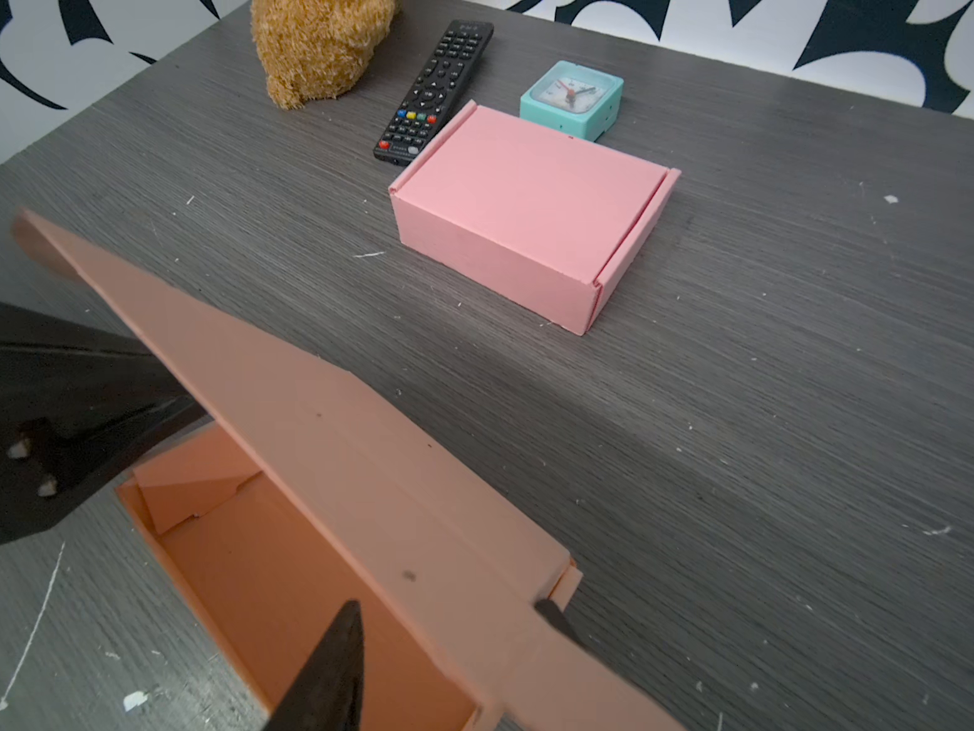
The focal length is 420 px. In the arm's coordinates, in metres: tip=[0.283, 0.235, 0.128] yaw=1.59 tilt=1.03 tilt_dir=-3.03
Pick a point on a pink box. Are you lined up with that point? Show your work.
Pink box: at (523, 205)
Spot straight below the gripper: (443, 621)
Offset right in the image ≈ 0.039 m
Offset up in the image ≈ 0.215 m
Image right, in the arm's axes = (cos(yaw), sin(yaw)) = (cos(1.59), sin(1.59)) = (-0.019, 1.000)
Image up, in the arm's axes = (-sin(yaw), cos(yaw)) = (-1.000, -0.019)
Move = offset right × image right + offset up × image up = 0.039 × (-0.019, 1.000) + 0.215 × (-1.000, -0.019) = (-0.216, 0.035) m
New position = tip + move = (0.283, 0.235) + (-0.216, 0.035) = (0.067, 0.270) m
Length of the move = √((-0.216)² + 0.035²) = 0.219 m
Lined up (within 0.02 m)? 0.219 ≥ 0.02, so no
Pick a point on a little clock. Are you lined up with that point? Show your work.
Little clock: at (574, 100)
Spot straight below the gripper: (443, 621)
Offset right in the image ≈ 0.089 m
Offset up in the image ≈ 0.336 m
Image right, in the arm's axes = (cos(yaw), sin(yaw)) = (cos(1.59), sin(1.59)) = (-0.019, 1.000)
Image up, in the arm's axes = (-sin(yaw), cos(yaw)) = (-1.000, -0.019)
Move = offset right × image right + offset up × image up = 0.089 × (-0.019, 1.000) + 0.336 × (-1.000, -0.019) = (-0.338, 0.083) m
New position = tip + move = (0.283, 0.235) + (-0.338, 0.083) = (-0.055, 0.318) m
Length of the move = √((-0.338)² + 0.083²) = 0.348 m
Lined up (within 0.02 m)? 0.348 ≥ 0.02, so no
